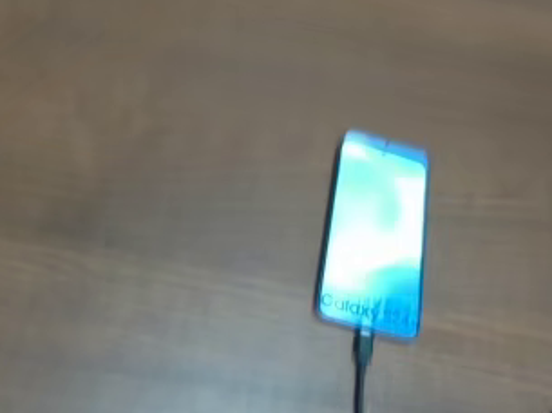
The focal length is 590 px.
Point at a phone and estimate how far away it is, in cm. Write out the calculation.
Pixel: (375, 221)
Endpoints: (326, 227), (424, 242)
Size in the image = sqrt((424 - 326)**2 + (242 - 227)**2) = 99 px
True size ~ 7.7 cm
Depth = focal length * true size / size in the image = 590 * 7.7 / 99 = 45.9 cm
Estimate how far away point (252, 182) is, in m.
0.453
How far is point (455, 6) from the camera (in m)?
0.598
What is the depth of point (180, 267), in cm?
40.9
